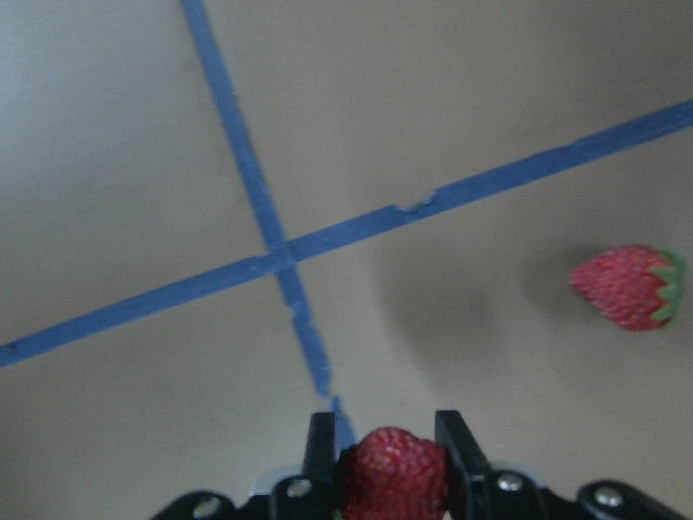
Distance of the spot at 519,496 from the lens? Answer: Approx. 10.8 cm.
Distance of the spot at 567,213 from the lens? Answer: Approx. 20.0 cm.
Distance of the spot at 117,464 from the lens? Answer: Approx. 23.0 cm.
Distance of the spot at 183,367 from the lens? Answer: Approx. 22.3 cm.
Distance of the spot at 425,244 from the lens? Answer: Approx. 20.7 cm.
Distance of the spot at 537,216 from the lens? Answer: Approx. 20.1 cm.
